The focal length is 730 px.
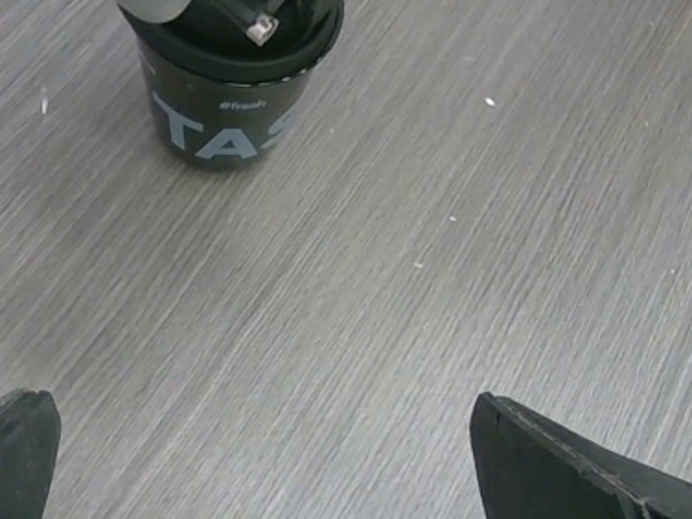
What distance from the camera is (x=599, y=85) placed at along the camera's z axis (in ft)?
1.471

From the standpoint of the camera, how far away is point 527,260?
0.387 metres

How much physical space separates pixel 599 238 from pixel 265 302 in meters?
0.187

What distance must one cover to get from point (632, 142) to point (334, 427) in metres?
0.247

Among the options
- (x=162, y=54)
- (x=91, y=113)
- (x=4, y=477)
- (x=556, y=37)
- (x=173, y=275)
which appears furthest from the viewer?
(x=556, y=37)

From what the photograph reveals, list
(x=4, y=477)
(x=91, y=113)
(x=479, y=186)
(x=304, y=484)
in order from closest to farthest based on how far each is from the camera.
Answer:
(x=4, y=477), (x=304, y=484), (x=91, y=113), (x=479, y=186)

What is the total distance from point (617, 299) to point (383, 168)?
0.140 m

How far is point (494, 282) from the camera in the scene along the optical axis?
377 mm

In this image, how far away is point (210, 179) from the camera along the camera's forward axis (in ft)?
1.186

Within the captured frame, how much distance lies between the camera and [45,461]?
13.5 cm

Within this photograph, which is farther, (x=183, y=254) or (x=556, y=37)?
(x=556, y=37)

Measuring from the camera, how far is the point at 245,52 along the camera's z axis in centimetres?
26.7

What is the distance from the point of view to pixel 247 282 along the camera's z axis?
1.129 feet

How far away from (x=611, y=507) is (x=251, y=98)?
22.8 cm

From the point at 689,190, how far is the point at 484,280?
0.145 meters

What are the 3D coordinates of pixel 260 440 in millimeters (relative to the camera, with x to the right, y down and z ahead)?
(-38, 81, 315)

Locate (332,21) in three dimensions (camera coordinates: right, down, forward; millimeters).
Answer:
(-6, -91, 287)

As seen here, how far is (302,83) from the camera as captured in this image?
0.992 feet

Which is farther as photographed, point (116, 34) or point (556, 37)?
point (556, 37)

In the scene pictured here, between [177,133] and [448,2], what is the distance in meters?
0.206

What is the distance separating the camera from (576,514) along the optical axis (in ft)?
0.334

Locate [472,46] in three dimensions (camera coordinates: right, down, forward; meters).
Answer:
(0.072, -0.122, 0.437)

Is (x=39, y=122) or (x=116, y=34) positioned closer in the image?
(x=39, y=122)
